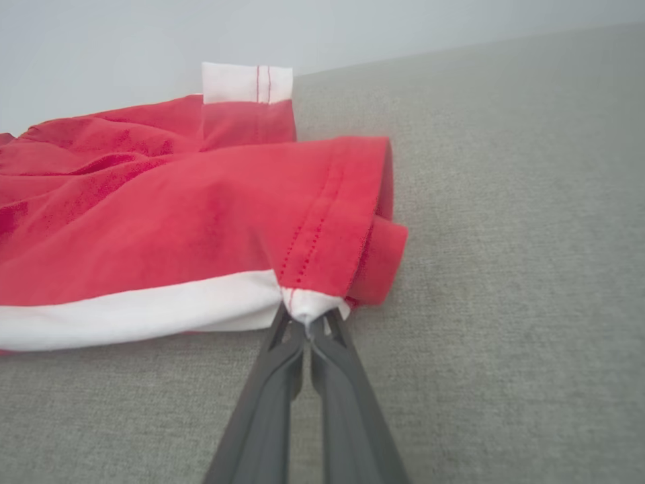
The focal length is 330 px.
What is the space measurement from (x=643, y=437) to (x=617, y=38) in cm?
31.9

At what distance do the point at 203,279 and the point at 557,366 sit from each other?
123 millimetres

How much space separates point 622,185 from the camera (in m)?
0.151

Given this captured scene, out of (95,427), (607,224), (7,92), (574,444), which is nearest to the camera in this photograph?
(574,444)

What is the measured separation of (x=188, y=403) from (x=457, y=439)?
0.092 metres

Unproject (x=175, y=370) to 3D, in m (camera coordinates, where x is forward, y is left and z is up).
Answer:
(0.125, 0.058, -0.051)

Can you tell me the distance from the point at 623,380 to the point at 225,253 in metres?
0.134

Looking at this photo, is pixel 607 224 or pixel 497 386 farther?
pixel 607 224

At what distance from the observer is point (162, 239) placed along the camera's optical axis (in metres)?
0.124

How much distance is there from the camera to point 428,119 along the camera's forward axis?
0.220 m

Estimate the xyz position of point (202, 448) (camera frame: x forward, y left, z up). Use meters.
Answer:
(0.105, 0.041, -0.070)

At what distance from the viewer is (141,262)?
0.125 m

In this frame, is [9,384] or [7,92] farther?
[7,92]

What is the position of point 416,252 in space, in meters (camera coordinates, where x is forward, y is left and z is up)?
(0.144, -0.040, -0.004)

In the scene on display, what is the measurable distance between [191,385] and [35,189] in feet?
0.532

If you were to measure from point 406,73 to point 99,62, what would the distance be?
55.7 centimetres

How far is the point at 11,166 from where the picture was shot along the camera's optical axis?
206 mm

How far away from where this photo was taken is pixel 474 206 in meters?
0.157

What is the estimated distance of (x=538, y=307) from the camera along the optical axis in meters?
0.119

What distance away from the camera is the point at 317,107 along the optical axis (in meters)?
0.272

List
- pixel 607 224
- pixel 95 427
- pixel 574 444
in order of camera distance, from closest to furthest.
pixel 574 444 < pixel 95 427 < pixel 607 224

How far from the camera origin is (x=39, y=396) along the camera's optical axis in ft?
0.421

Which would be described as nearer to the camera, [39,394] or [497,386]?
[497,386]
